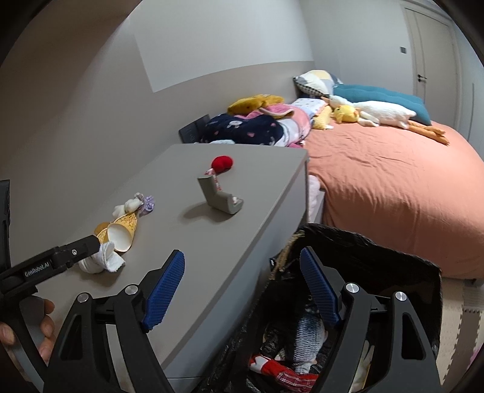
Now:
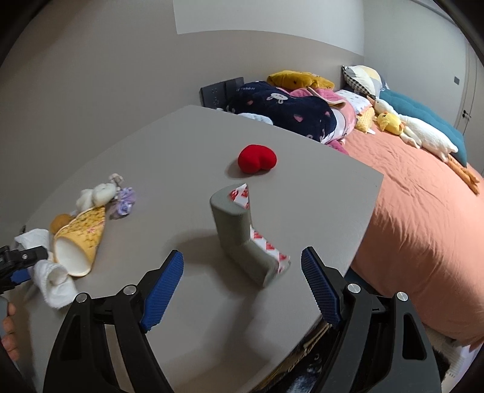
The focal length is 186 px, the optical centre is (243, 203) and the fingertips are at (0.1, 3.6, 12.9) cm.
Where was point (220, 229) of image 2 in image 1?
[206, 195]
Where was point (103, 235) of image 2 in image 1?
[137, 225]
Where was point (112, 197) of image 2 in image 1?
[139, 205]
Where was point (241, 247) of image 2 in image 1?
[215, 195]
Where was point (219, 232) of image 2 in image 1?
[207, 198]
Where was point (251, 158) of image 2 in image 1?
[217, 164]
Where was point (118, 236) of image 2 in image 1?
[146, 225]
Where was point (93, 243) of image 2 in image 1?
[133, 228]
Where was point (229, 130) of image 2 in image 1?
[204, 154]
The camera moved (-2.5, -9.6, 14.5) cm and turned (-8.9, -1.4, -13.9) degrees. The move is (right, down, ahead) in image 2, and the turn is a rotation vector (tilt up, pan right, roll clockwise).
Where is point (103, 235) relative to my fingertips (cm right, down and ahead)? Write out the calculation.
In image 1: (137, 225)
Lens distortion: too large to triangulate
Depth ≈ 18.1 cm
Right of the camera ≈ -17.4 cm
Down from the camera ≈ 4.0 cm
Offset = (right, down, depth) − fingertips = (-17.4, 4.0, 18.1) − (0.1, 3.6, 12.9) = (-17.5, 0.4, 5.2) cm
Is that point where the fingertips would close? no
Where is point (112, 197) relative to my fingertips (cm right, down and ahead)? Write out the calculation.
In image 1: (139, 205)
Lens distortion: too large to triangulate
Depth ≈ 19.9 cm
Right of the camera ≈ -16.9 cm
Down from the camera ≈ -0.7 cm
Offset = (right, down, depth) − fingertips = (-16.9, -0.7, 19.9) − (0.1, 3.6, 12.9) = (-17.0, -4.3, 7.0) cm
Is that point where the fingertips would close? no
